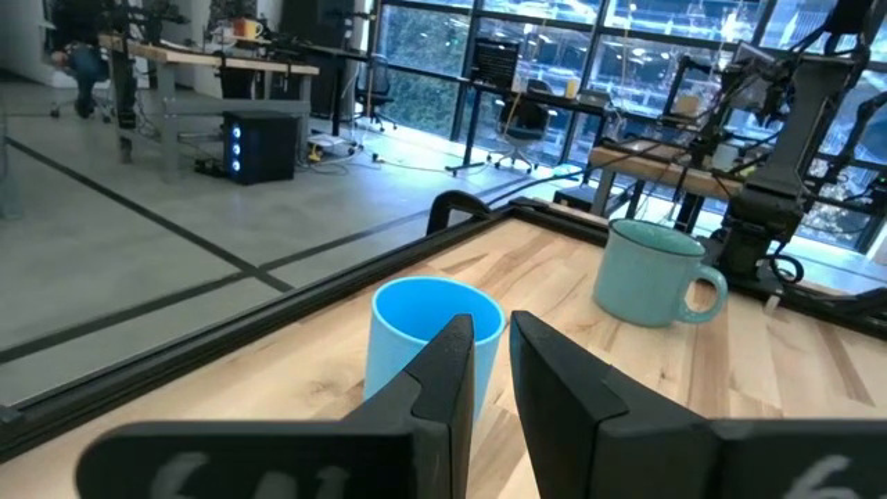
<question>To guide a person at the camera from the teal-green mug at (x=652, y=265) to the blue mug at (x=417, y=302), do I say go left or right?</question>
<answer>left</answer>
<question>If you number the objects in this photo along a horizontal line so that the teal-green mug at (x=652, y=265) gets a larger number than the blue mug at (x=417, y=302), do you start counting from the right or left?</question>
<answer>left</answer>
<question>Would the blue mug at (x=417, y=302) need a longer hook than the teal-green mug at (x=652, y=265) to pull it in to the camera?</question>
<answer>no</answer>
